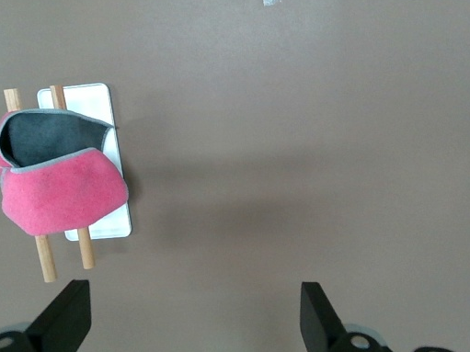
Query: Which way, and how far, should the hand shift sideways to be centered on the white tray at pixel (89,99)? No need to be exact.
Result: 18 cm to the left
Query: How far forward until the jaws are level with the white tray? No need to be exact.
Result: 37 cm
Query: How much should the hand move up or down, in its own frame, to line up with the white tray? No need to be exact.
Result: 11 cm up
